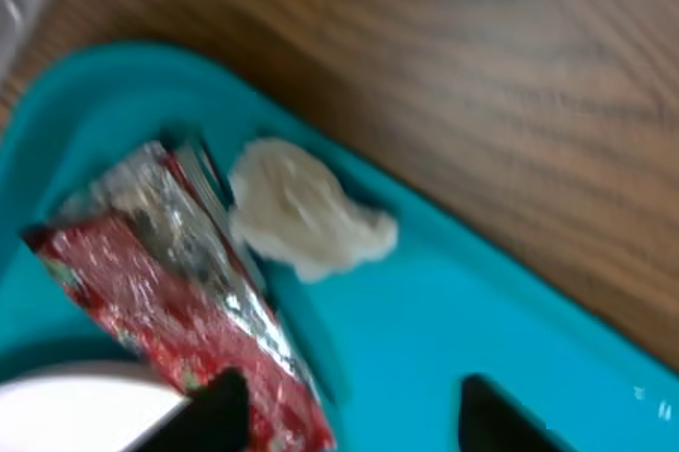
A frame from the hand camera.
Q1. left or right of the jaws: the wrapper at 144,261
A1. left

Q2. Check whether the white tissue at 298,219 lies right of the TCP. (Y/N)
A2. N

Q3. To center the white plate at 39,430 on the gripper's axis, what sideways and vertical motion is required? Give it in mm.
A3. 134 left / 100 down

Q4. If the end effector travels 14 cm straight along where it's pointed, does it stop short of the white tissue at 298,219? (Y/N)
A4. N

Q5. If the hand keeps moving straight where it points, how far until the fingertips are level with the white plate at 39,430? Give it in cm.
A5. 7.5

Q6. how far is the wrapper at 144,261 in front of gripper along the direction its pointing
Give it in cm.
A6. 6.0

